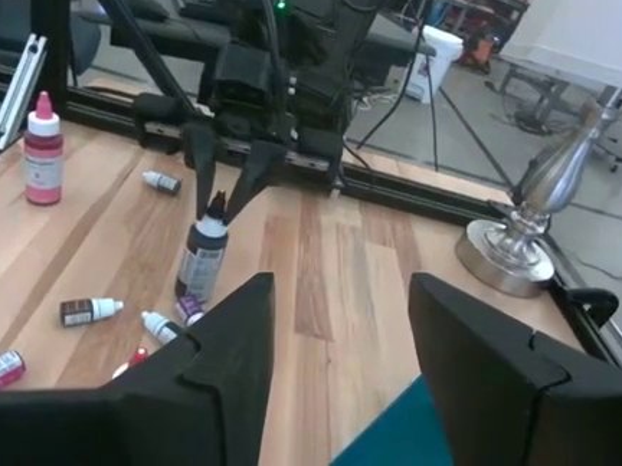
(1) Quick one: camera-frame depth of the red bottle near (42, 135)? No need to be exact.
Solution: 45 centimetres
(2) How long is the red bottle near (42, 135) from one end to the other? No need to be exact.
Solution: 12 centimetres
